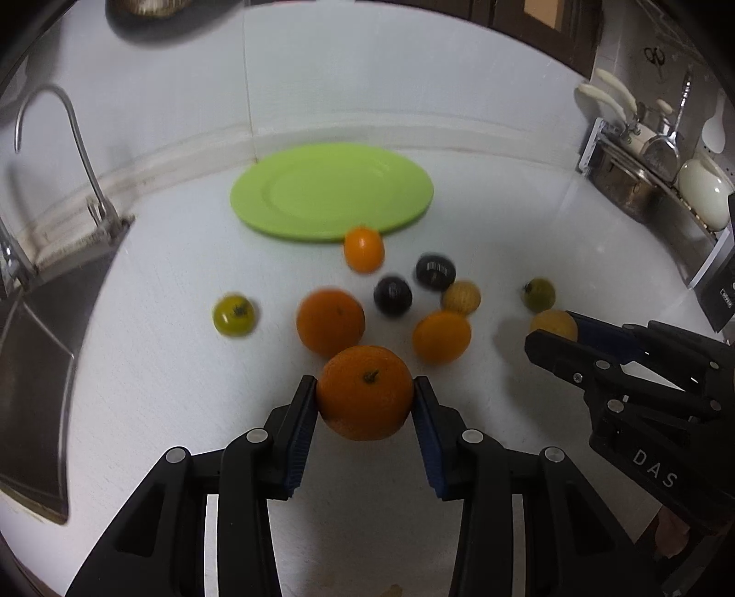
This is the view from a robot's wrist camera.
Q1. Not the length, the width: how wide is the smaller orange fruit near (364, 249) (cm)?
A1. 3.0 centimetres.

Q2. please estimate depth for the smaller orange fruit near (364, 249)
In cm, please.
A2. 19.4 centimetres.

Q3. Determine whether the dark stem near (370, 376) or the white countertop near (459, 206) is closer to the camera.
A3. The dark stem.

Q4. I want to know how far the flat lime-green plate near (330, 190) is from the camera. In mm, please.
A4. 282 millimetres.

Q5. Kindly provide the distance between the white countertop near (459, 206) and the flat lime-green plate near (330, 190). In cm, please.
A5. 14.4 centimetres.

